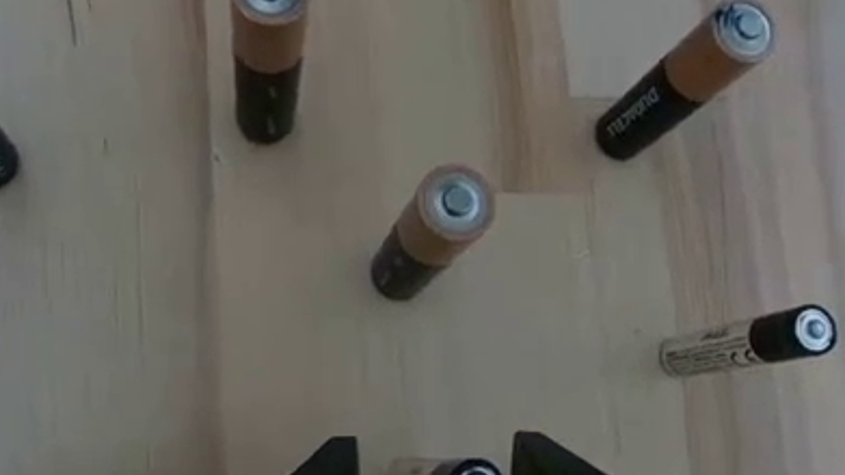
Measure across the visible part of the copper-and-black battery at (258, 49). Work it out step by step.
True span ≈ 1.3 cm
Edge pixels: (234, 49), (301, 49)
Span in pixels = 301 − 234 = 67 px
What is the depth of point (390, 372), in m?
0.164
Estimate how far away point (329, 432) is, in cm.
16.0
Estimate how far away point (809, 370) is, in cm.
18.1
